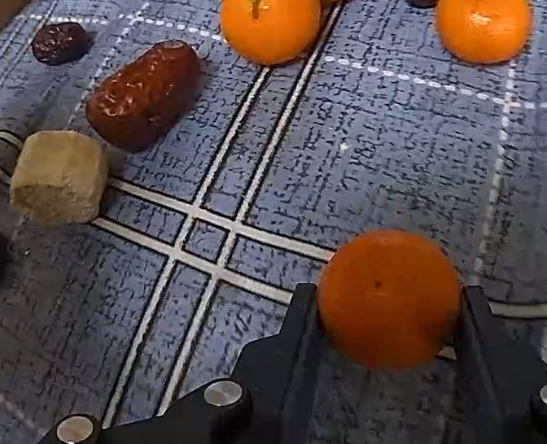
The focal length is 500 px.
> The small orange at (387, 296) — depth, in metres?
0.101 metres
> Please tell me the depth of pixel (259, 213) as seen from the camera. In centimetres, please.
15.3 centimetres
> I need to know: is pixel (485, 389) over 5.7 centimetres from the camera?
yes
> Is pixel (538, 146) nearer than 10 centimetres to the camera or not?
no
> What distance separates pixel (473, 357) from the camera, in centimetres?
8.7 centimetres
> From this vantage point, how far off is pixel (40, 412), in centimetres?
14.1 centimetres
